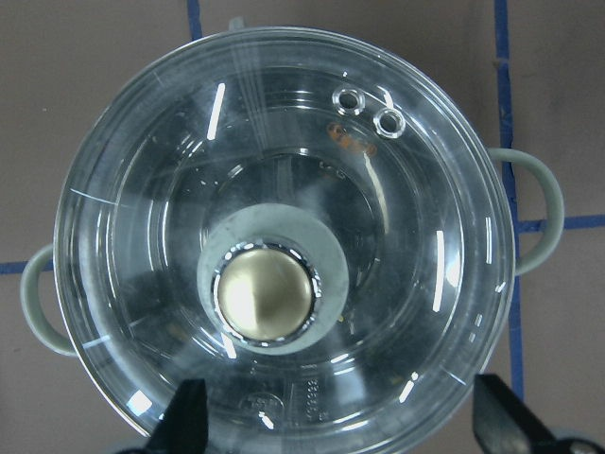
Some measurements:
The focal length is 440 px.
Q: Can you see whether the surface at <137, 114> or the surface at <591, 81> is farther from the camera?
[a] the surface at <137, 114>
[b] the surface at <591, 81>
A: b
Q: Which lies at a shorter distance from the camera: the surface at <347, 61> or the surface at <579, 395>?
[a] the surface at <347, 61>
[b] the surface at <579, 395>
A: a
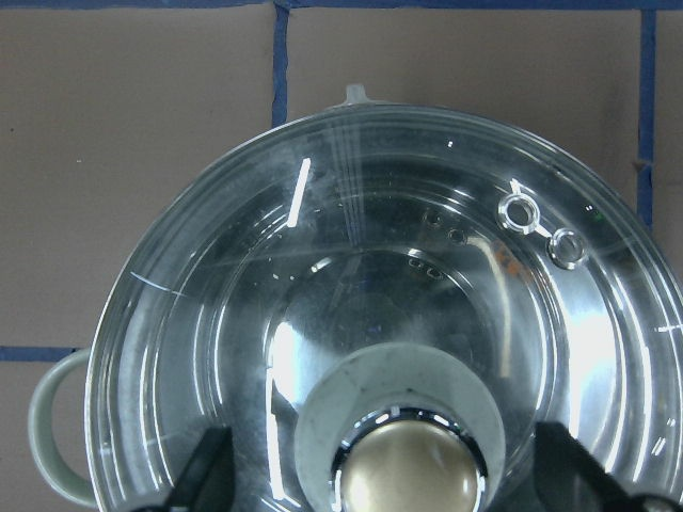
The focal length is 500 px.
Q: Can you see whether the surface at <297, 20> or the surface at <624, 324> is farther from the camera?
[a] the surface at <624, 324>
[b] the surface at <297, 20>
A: b
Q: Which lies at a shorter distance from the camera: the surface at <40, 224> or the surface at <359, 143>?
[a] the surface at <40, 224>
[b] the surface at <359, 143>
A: b
